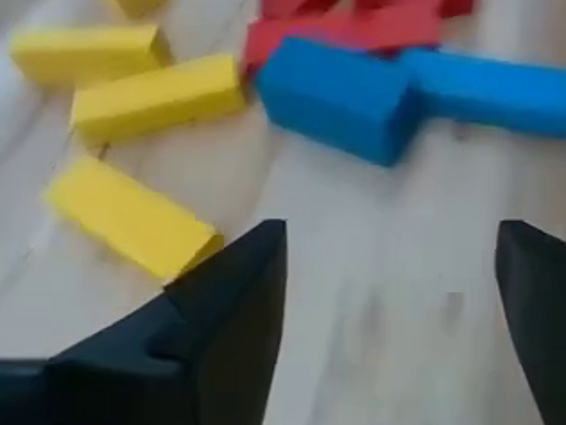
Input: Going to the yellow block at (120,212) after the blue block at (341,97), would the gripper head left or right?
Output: Left.
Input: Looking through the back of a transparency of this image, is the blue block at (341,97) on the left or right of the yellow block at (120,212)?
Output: Left.
